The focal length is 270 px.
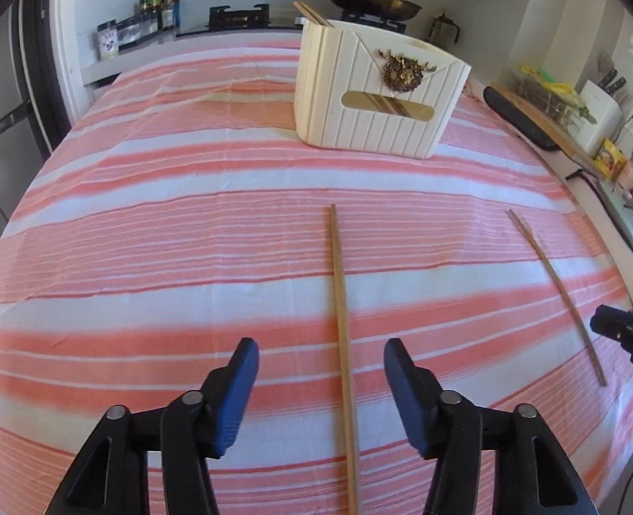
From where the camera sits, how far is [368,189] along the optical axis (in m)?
0.232

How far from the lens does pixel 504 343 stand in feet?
0.523

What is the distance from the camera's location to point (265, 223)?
0.636ft

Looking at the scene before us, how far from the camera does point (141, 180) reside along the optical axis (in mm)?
206

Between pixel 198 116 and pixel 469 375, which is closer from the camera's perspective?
pixel 469 375

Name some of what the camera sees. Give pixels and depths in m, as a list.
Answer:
- white utensil box (375, 99): 0.221 m

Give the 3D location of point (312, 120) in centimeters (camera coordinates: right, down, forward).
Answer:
(-0.4, -13.2, 24.2)

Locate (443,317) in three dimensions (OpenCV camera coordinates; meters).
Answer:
(0.086, 0.040, 0.167)

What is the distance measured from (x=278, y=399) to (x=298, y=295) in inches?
2.50

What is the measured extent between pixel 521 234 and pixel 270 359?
0.936 ft

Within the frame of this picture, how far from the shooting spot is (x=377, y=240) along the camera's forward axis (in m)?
0.199

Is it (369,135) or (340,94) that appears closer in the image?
(340,94)

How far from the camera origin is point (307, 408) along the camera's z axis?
0.411 feet

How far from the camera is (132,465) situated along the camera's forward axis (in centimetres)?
4.4

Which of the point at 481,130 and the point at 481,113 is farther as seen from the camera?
the point at 481,113

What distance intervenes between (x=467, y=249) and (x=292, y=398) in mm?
181

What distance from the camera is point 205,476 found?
0.045 metres

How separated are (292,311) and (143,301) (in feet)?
0.313
